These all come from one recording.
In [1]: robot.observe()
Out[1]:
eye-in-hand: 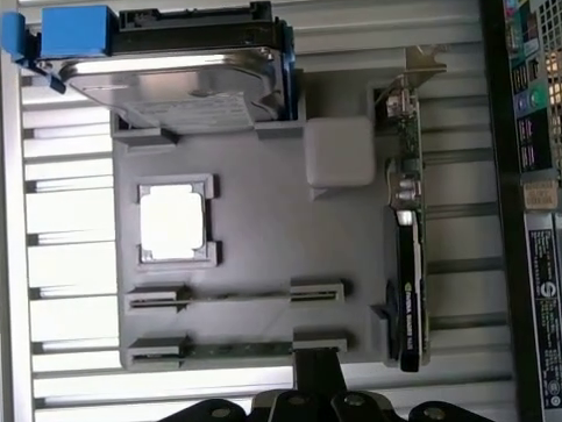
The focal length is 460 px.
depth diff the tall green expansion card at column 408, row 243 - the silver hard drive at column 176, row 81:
5.2cm.
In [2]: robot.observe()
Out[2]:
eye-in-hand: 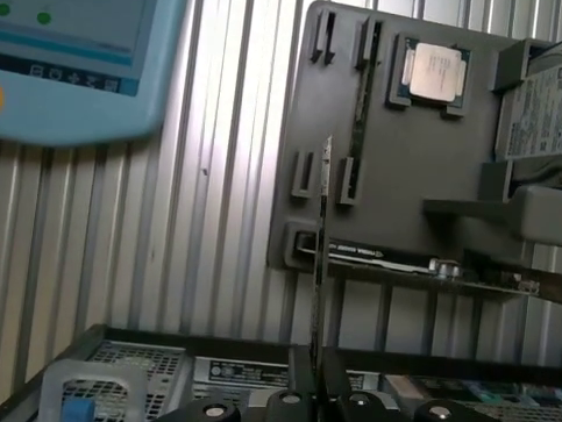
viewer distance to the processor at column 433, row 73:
35.3cm.
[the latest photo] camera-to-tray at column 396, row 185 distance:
36.8cm.
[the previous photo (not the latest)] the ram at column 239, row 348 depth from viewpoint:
32.6cm.
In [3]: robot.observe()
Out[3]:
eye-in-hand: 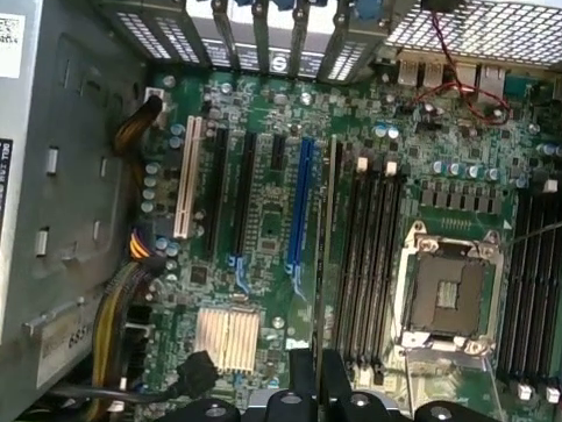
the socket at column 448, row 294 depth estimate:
34.3cm.
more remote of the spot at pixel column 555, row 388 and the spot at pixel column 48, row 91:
The spot at pixel column 555, row 388.
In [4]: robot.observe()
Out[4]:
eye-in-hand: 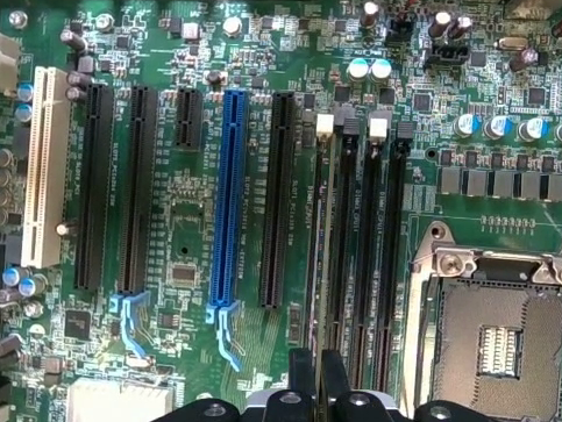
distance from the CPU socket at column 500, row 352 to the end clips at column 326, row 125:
11.9cm.
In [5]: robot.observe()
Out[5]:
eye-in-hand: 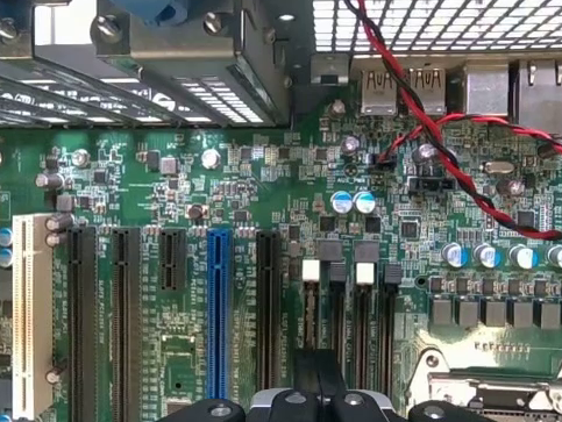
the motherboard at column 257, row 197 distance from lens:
19.6cm.
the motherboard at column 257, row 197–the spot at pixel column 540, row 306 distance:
12.1cm.
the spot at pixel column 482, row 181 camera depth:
18.7cm.
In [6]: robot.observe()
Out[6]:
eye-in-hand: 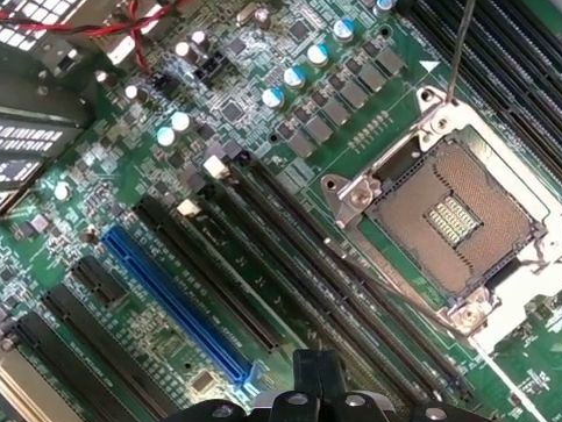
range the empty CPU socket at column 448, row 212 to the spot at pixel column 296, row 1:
11.5cm.
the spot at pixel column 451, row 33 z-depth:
19.2cm.
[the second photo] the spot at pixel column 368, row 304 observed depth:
38.2cm.
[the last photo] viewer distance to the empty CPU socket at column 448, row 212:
20.2cm.
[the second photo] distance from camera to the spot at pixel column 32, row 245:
35.2cm.
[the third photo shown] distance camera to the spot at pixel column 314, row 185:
33.7cm.
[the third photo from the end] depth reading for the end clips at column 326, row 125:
17.7cm.
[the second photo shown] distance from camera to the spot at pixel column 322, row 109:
36.1cm.
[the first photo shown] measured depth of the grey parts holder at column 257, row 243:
32.5cm.
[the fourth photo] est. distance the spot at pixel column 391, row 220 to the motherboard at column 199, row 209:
8.3cm.
